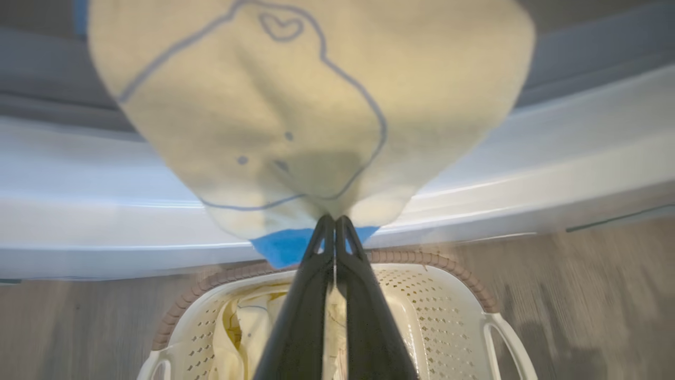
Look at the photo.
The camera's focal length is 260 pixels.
**Question:** How far does point x=580, y=297 sit from point x=603, y=314?
[A] 4.7 cm [B] 8.5 cm
**Answer:** A

**Question:** For this image, determine the depth of point x=580, y=297.
[A] 22.3 cm [B] 39.4 cm [C] 12.6 cm [D] 7.1 cm
**Answer:** B

**Question:** Looking at this photo, what's the depth of point x=551, y=286?
[A] 62.1 cm [B] 39.4 cm
**Answer:** B

**Question:** Guess how far point x=531, y=257 is from the lens.
[A] 40.5 cm [B] 88.2 cm
**Answer:** A

**Question:** Give me the range from the camera to point x=598, y=334.
[A] 37.7 cm [B] 23.7 cm
**Answer:** A

**Question:** What distance separates point x=603, y=314 from the camera?
[A] 38.9 cm [B] 22.5 cm
**Answer:** A

